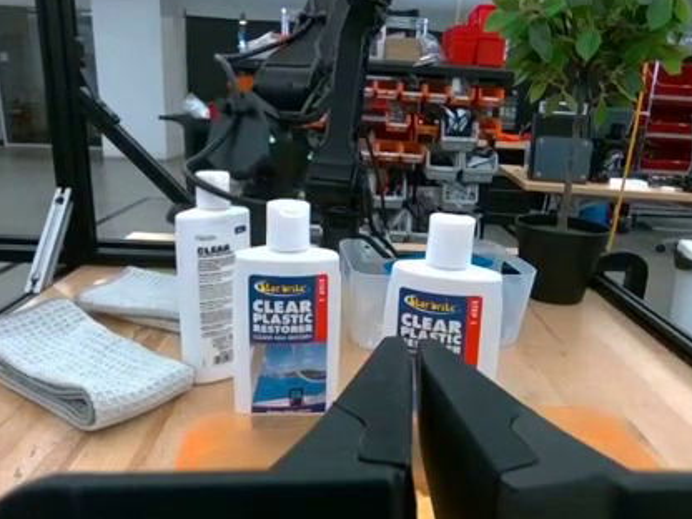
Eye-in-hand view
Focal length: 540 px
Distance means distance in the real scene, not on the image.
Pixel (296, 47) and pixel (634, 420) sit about 49.1cm from each other.
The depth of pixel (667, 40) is 57.9cm.
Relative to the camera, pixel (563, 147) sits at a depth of 229.7cm.
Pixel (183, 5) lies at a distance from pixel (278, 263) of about 548.4cm.
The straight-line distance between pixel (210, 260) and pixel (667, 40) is 54.0cm.
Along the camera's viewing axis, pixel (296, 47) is 58.8cm out.
